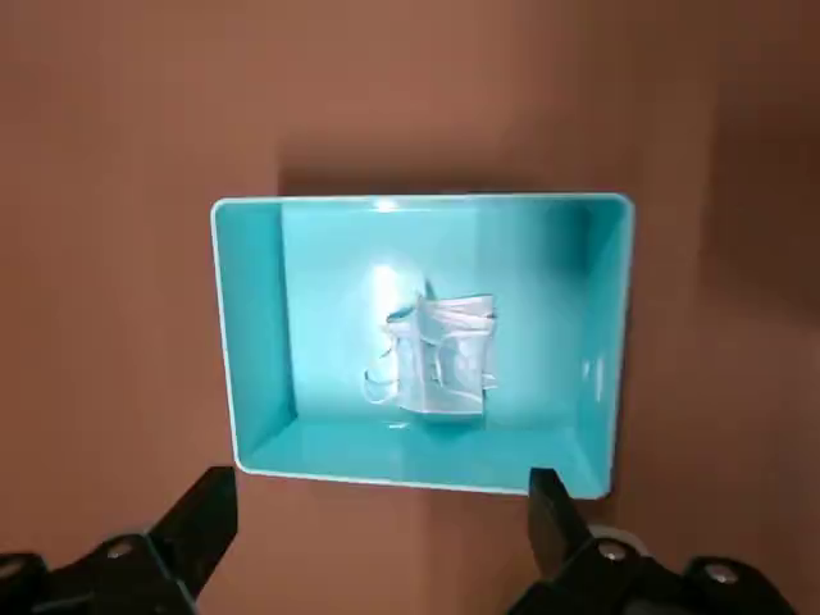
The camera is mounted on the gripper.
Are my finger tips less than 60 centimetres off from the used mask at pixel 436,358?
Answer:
Yes
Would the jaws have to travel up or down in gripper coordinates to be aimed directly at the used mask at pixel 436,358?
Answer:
Down
